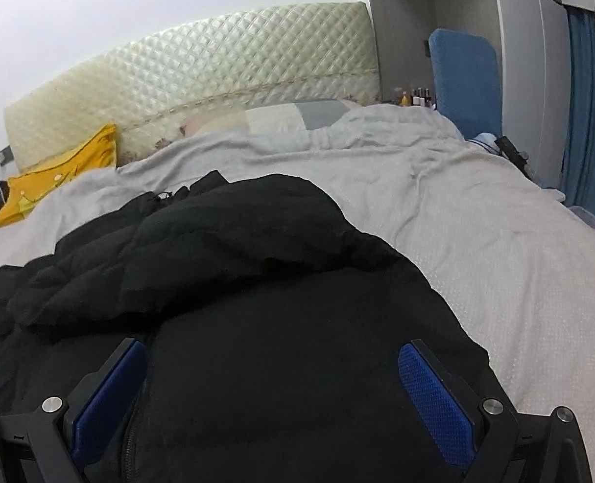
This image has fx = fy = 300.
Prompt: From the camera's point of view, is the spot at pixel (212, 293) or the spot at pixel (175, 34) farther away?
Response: spot at pixel (175, 34)

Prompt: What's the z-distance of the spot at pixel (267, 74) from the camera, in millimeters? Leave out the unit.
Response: 1080

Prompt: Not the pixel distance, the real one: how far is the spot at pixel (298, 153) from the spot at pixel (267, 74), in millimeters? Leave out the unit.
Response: 606

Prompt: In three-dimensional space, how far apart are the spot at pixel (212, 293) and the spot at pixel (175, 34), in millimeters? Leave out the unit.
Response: 1157

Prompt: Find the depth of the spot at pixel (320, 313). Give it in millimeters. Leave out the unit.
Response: 273

